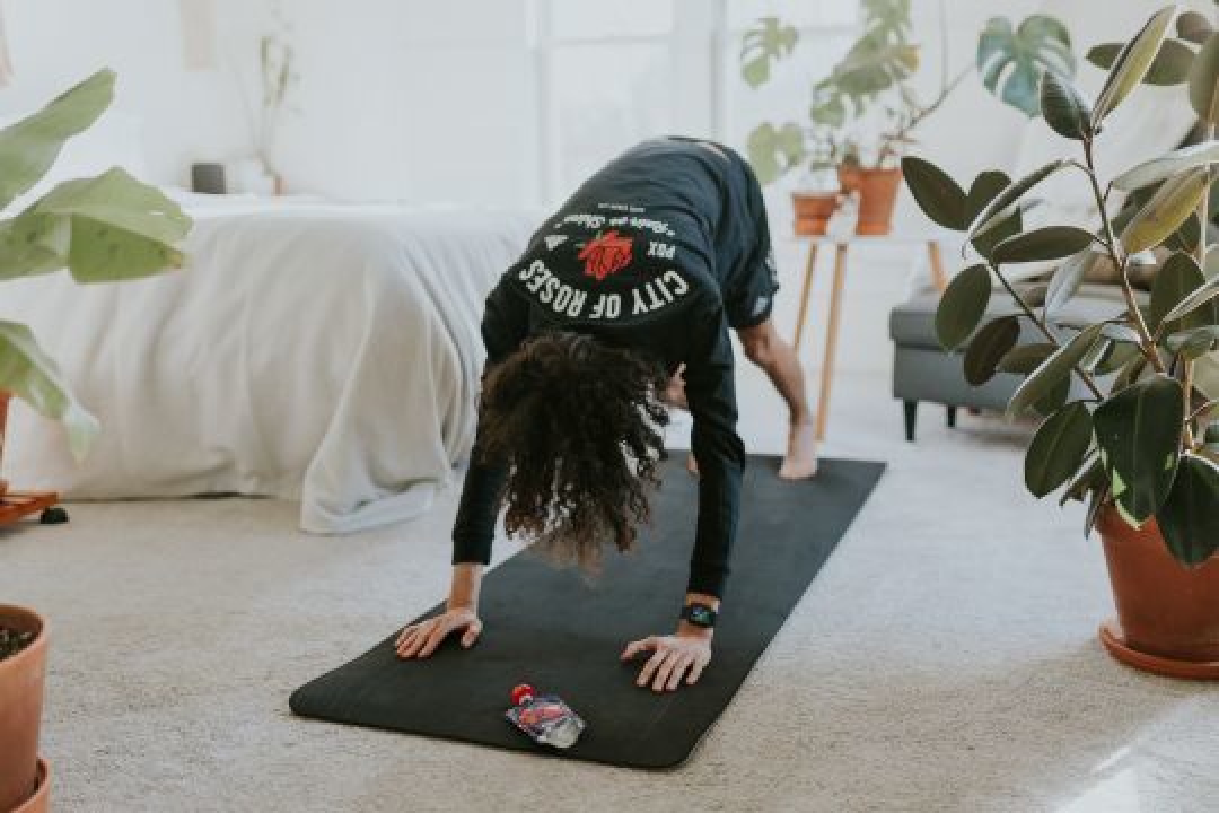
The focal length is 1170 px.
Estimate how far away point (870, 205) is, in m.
3.45
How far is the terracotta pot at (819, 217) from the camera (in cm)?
347.5
